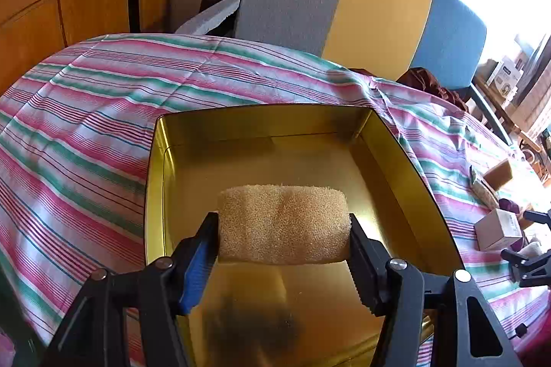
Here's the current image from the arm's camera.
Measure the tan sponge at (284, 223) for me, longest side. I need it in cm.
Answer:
5.9
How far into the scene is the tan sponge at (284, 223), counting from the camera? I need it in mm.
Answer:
99
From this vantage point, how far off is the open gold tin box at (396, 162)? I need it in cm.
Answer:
26.8
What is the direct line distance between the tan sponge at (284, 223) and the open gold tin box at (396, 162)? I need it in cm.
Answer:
22.3
